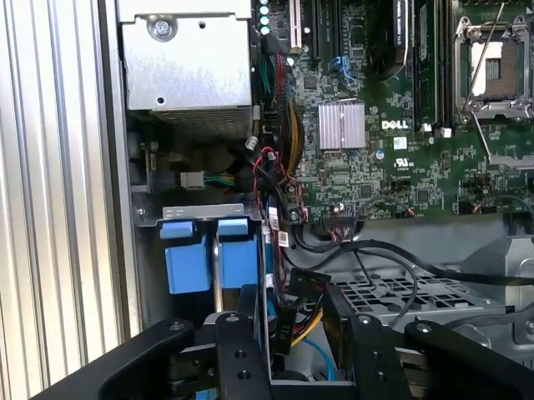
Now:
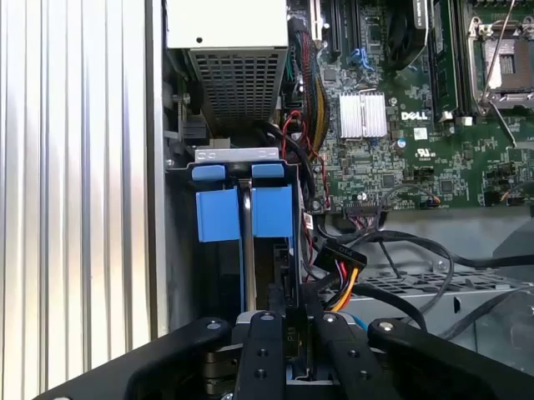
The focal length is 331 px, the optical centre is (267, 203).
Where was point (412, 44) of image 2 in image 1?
[392, 61]
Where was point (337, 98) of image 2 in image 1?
[317, 108]
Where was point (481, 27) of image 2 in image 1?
[470, 28]
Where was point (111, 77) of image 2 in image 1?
[85, 83]
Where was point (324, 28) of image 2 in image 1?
[304, 33]
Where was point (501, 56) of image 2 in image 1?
[487, 60]
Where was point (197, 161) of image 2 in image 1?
[165, 218]
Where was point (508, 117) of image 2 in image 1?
[489, 124]
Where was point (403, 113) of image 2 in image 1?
[383, 122]
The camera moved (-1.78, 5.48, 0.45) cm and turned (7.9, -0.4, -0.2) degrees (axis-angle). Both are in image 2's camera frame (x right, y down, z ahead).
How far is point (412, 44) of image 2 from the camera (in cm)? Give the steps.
Same point in image 1: (392, 61)
Lens distortion: small
Without the rotation = (392, 61) rotated by (-7.9, 0.4, 0.2) degrees = (389, 112)
Shift in y = 112 − 44 = 68 px
Pixels from centre = 112 − 203 = -91 px
Depth = (focal length × move down − pixels from centre × move ahead) ÷ shift = (331 × 5.48 − (-91) × 0.45) ÷ 68 = (1813.88 − (-40.95)) ÷ 68 = 1854.83 ÷ 68 = 27.3 cm
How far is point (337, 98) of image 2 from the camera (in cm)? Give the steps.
Same point in image 1: (317, 108)
Lens distortion: small
Without the rotation = (317, 108) rotated by (-7.9, 0.4, 0.2) degrees = (318, 156)
Shift in y = 156 − 98 = 58 px
Pixels from centre = 156 − 203 = -47 px
Depth = (focal length × move down − pixels from centre × move ahead) ÷ shift = (331 × 5.48 − (-47) × 0.45) ÷ 58 = (1813.88 − (-21.15)) ÷ 58 = 1835.03 ÷ 58 = 31.6 cm
